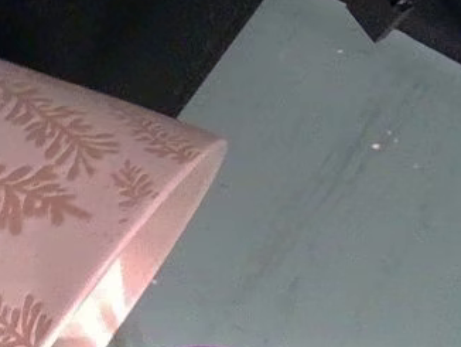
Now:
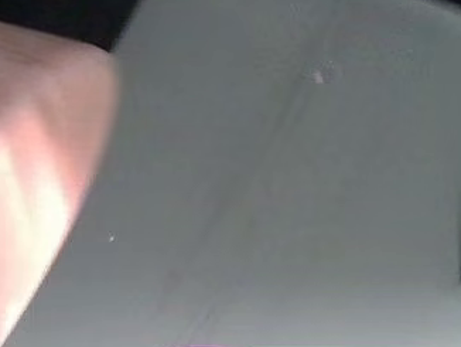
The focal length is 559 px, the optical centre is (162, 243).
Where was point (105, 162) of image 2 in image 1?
hidden
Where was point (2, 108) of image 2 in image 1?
[144, 199]
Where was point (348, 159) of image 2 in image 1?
[397, 229]
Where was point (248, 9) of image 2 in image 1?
[309, 73]
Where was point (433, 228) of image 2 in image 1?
out of view
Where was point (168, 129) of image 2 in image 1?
[220, 182]
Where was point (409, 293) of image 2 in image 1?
out of view
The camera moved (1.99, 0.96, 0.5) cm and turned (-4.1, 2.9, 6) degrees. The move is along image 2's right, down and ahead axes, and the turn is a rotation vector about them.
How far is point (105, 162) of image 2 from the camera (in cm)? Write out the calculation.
Match in image 1: hidden, so can't triangulate
Depth: about 73.8 cm
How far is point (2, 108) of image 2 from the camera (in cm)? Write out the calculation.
Match in image 1: (144, 199)
Lens distortion: small
Without the rotation = (144, 199) rotated by (4.1, -2.9, -6) degrees = (109, 162)
Disparity in x = 109 - 2 = 107 px
Pixels from centre = 109 - 162 = -53 px
Depth = (focal length * move right - pixels from centre * move ahead) / disparity = (559 * 1.99 - (-53) * 0.5) / 107 = (1112.41 - (-26.5)) / 107 = 1138.91 / 107 = 10.6 cm
